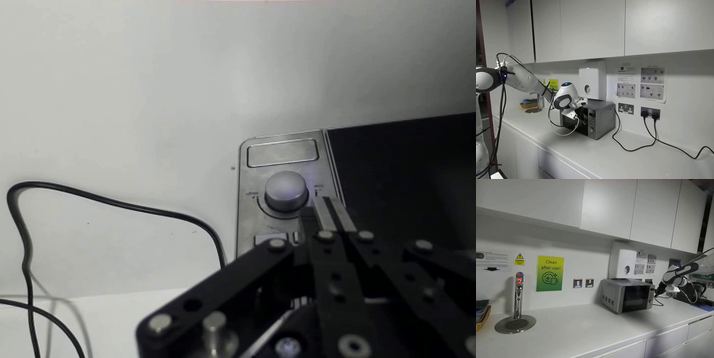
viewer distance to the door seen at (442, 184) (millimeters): 237
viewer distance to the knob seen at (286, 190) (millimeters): 244
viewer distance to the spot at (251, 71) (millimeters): 277
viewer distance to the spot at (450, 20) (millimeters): 241
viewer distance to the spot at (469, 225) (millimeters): 212
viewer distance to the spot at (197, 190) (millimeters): 383
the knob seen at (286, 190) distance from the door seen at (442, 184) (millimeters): 113
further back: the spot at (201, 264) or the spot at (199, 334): spot at (201, 264)
